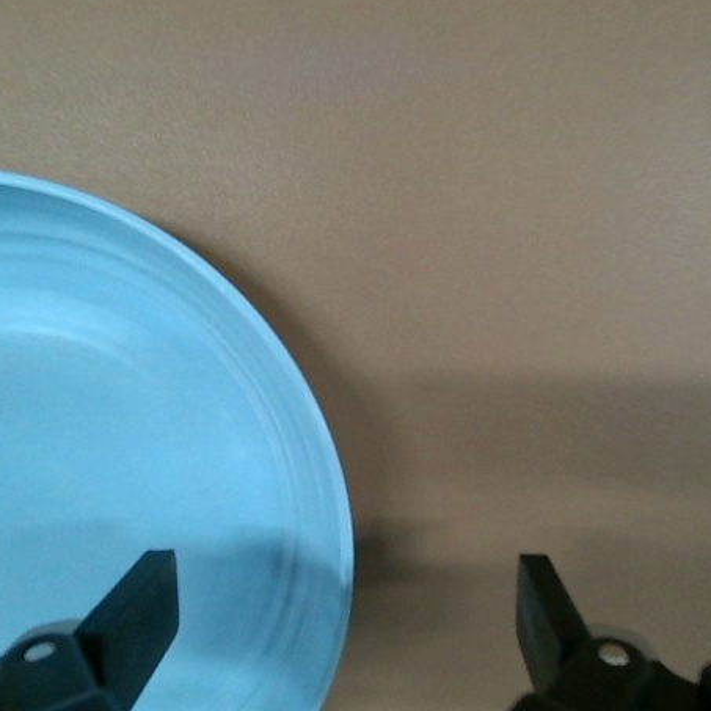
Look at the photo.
I need to center on the blue plate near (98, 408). Shift left or right?
[1] left [2] right
Answer: [1] left
Teleop check — nudging the hand 1.6 inches forward, would it still be short of the blue plate?
[1] Yes [2] No
Answer: [2] No
